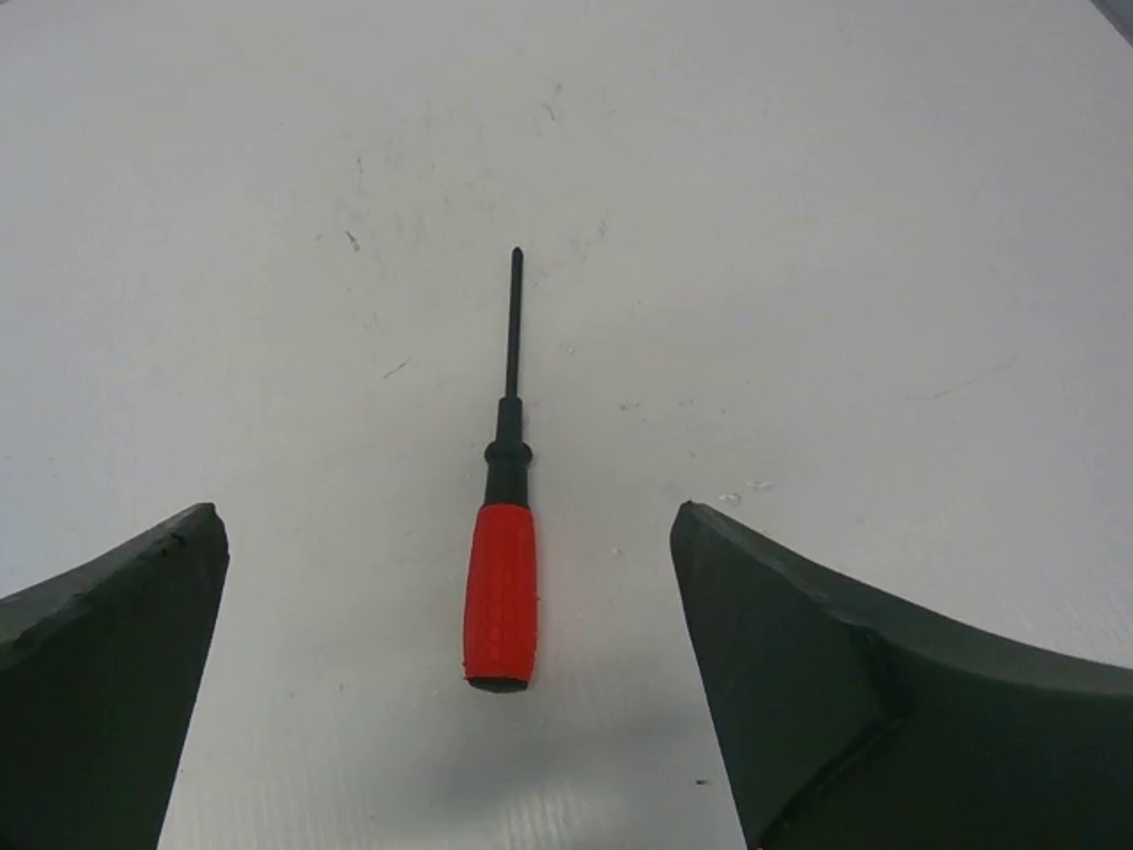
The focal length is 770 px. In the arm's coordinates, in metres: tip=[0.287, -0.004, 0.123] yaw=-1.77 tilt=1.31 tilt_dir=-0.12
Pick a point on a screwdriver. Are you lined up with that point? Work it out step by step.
Screwdriver: at (501, 624)
Going straight down, the gripper lands at: (541, 614)
Offset right in the picture ≈ -0.010 m
Offset up in the picture ≈ -0.004 m
Picture right, in the arm's axes = (cos(yaw), sin(yaw)) = (cos(-1.77), sin(-1.77)) = (-0.198, -0.980)
Picture up, in the arm's axes = (-sin(yaw), cos(yaw)) = (0.980, -0.198)
Move = offset right · picture right + offset up · picture up = -0.010 · (-0.198, -0.980) + (-0.004) · (0.980, -0.198) = (-0.002, 0.011) m
Goal = tip + move = (0.287, -0.004) + (-0.002, 0.011) = (0.285, 0.007) m
Length of the move = √((-0.002)² + 0.011²) = 0.011 m
Lined up (within 0.02 m)? 0.011 < 0.02, so yes
